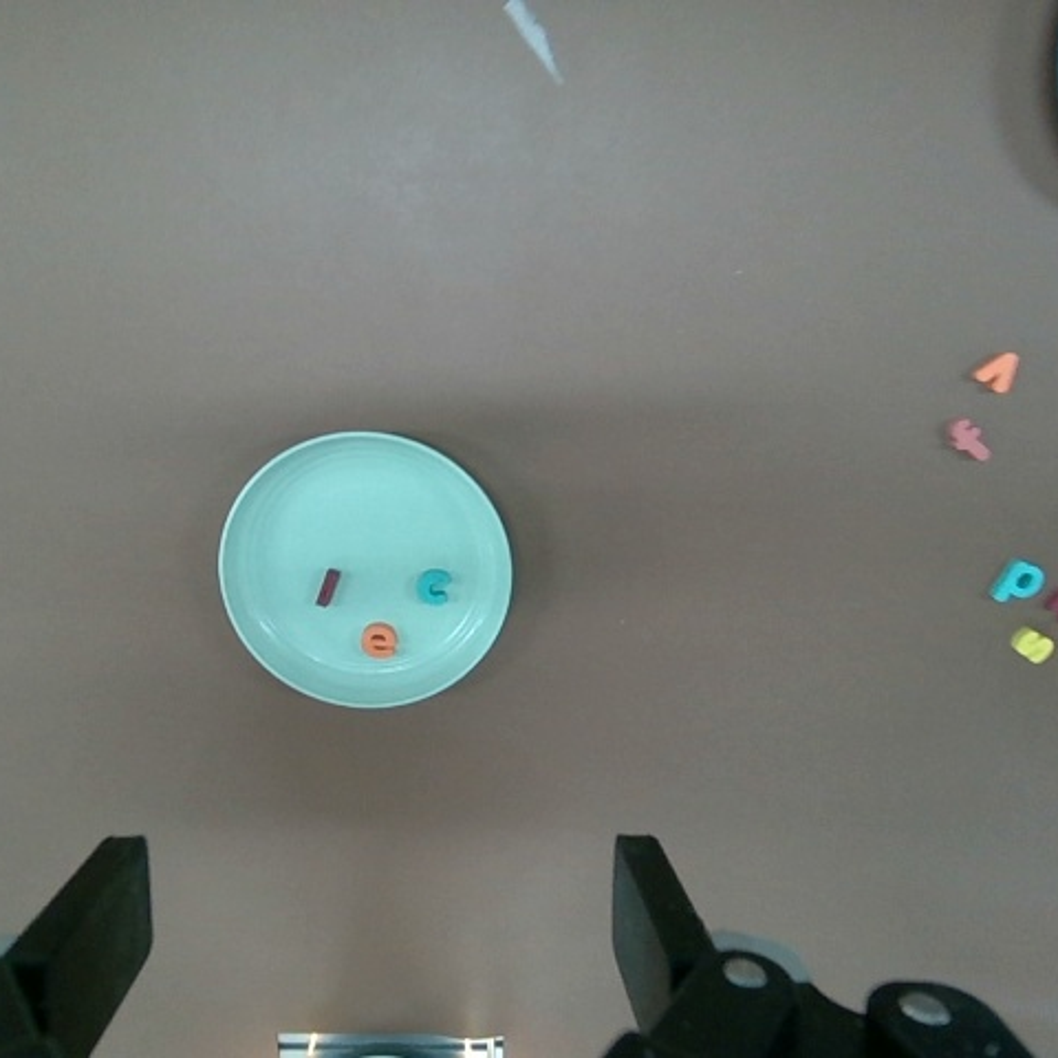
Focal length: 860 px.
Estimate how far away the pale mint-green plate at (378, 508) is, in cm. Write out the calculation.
Physical size ≈ 19.6 cm
Edges: (219, 569), (510, 569)
Size in pixels = 510 − 219 = 291 px
Depth = focal length × physical size ÷ size in pixels = 860 × 19.6 ÷ 291 = 57.9 cm
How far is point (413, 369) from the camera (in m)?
0.559
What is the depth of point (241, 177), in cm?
52.6
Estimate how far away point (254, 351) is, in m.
0.557
